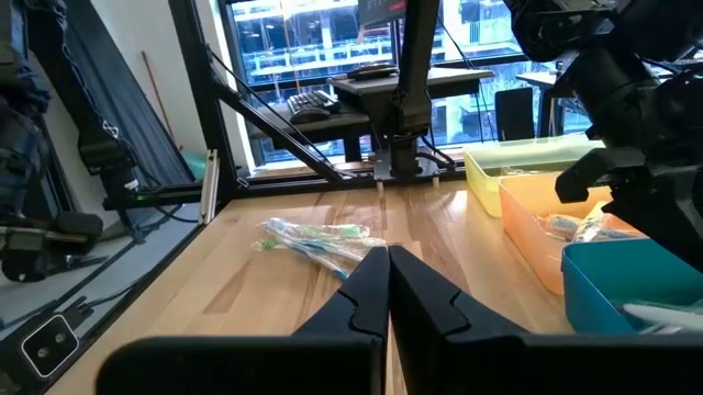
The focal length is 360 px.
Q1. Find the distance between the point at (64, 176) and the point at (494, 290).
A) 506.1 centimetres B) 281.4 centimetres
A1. B

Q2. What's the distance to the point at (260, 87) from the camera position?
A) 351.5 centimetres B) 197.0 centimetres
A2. A

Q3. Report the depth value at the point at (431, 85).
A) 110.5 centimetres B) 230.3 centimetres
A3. A

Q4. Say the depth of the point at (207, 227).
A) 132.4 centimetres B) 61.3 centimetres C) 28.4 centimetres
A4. B

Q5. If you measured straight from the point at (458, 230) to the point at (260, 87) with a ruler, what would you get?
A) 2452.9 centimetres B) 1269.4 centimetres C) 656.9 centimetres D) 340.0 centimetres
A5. D

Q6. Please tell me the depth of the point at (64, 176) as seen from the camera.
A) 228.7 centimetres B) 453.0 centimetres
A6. A

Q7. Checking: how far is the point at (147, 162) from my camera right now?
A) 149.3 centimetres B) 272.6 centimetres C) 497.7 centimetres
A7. B

